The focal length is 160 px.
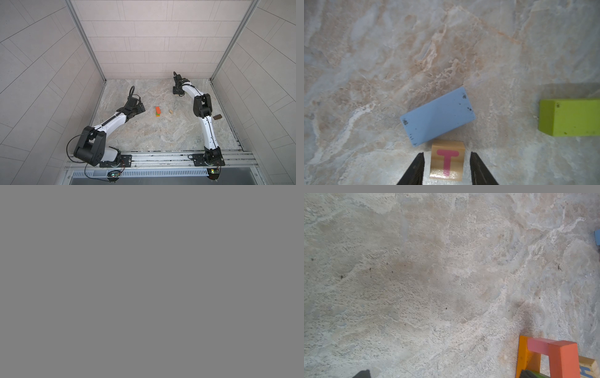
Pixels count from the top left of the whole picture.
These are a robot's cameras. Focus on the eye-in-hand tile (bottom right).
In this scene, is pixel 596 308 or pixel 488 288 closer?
pixel 488 288

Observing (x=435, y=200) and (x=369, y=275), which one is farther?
(x=435, y=200)

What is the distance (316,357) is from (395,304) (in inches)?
3.05

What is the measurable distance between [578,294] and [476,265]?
0.716ft

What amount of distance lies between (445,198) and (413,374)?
0.197m

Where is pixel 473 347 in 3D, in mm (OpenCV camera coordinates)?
(26, 72, 196)

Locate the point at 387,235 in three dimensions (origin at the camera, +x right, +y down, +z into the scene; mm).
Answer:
(-69, -50, 167)

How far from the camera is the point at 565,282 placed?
0.930 feet

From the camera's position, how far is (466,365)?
0.189 meters

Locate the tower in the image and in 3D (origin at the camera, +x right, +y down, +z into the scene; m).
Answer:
(551, 362), at (0.110, 0.080, 0.178)

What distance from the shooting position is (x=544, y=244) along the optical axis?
0.271 meters

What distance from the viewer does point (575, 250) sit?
30.6cm

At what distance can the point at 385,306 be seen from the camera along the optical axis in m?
0.159

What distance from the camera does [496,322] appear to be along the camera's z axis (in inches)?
8.44

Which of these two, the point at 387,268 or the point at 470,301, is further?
the point at 470,301

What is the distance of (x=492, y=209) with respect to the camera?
9.12 inches

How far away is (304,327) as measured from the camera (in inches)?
5.12

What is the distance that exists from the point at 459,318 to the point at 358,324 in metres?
0.108
